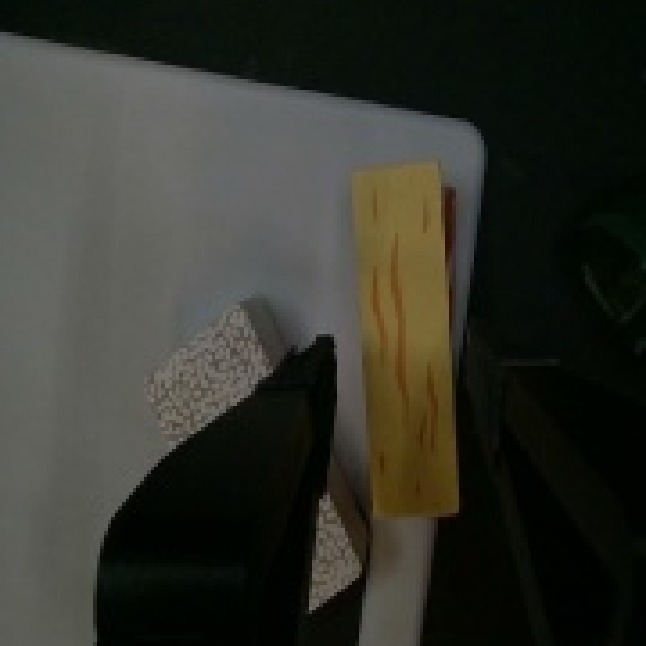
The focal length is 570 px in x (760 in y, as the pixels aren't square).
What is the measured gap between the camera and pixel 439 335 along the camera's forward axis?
0.506 ft

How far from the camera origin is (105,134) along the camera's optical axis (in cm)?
20.1

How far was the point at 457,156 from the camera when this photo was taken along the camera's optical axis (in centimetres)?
17.7

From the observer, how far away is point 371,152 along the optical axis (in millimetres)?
182

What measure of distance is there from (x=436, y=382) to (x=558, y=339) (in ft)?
0.175

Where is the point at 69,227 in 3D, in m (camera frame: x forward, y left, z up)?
(0.207, 0.089, 0.025)

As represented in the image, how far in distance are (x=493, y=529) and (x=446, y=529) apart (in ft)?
0.053

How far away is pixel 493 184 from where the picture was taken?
0.181 m

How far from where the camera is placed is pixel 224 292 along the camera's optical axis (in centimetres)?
19.7

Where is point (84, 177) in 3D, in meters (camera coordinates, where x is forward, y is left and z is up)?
(0.204, 0.083, 0.038)

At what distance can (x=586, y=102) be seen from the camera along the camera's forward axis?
0.568ft

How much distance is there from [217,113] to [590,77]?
124mm

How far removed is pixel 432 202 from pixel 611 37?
80 mm

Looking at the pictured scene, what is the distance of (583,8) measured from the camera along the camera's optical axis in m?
0.171

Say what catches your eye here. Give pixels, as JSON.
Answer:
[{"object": "yellow wood-grain slab", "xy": [407, 335]}, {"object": "speckled white rice-like block", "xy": [224, 382]}]
